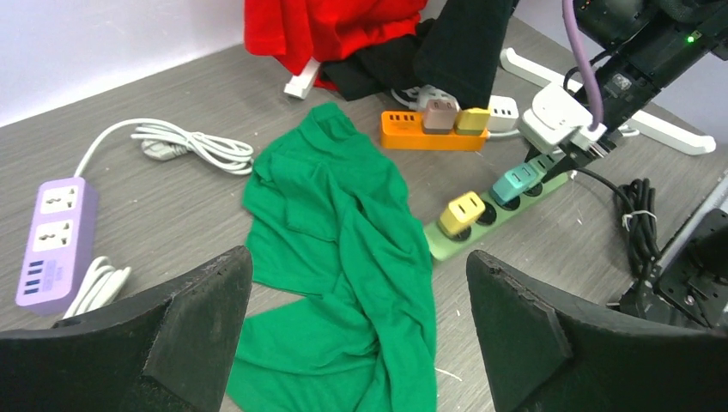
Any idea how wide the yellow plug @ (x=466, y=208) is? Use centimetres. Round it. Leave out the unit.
3

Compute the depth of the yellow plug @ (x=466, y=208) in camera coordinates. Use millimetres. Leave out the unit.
410

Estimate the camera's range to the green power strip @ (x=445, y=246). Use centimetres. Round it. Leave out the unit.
44

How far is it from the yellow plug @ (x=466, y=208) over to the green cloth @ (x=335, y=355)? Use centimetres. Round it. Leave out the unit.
21

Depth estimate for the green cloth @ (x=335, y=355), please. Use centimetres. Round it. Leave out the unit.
38

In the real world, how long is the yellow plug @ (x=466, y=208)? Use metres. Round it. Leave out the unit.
0.06

